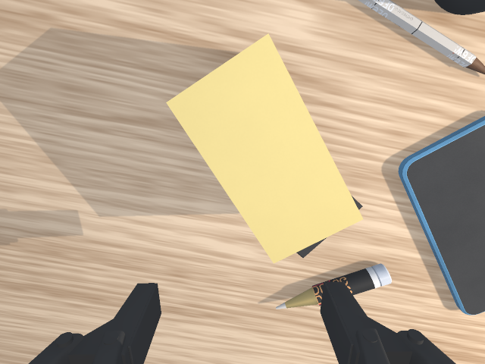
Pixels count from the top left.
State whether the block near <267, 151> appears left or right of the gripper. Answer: Right.
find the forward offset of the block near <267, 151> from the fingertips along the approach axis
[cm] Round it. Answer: 2 cm.
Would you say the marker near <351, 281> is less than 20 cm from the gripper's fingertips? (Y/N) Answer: Y.
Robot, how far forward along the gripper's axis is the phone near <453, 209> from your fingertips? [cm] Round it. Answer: 7 cm.
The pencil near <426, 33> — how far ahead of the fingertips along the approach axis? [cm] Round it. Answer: 7 cm.
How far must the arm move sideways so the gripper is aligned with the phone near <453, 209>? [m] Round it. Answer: Right 0.15 m.
